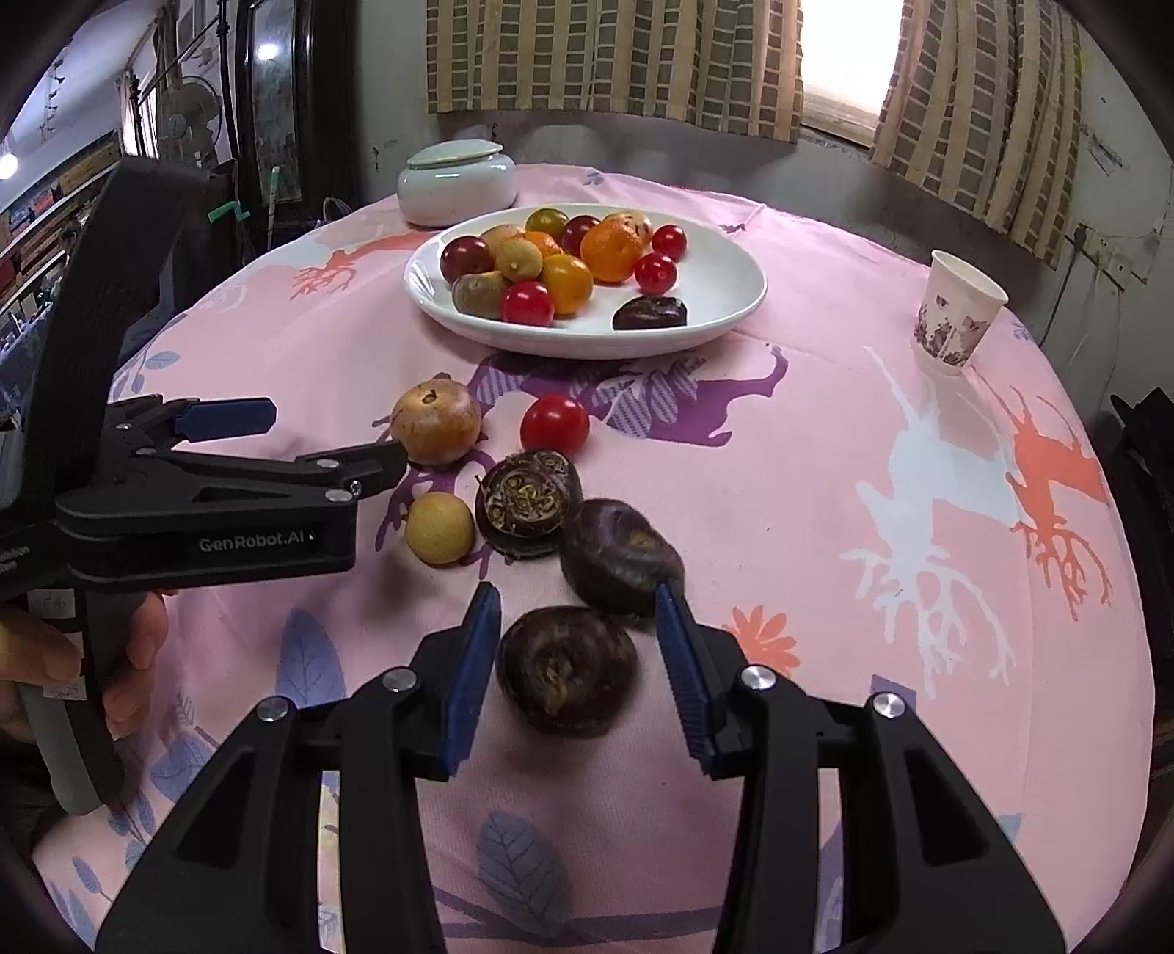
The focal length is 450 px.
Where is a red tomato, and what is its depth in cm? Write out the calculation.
Location: (556, 422)
Opposite edges: (523, 418), (588, 430)
Apparent span = √((588 - 523)² + (430 - 418)²) = 66 px
Physical span ≈ 2.8 cm
Distance = focal length × physical span / apparent span = 450 × 2.8 / 66 = 19.1 cm
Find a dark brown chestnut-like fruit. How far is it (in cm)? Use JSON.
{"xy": [569, 667], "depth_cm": 12.0}
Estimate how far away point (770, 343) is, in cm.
27.3
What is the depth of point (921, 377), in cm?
25.7
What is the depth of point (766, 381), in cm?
24.5
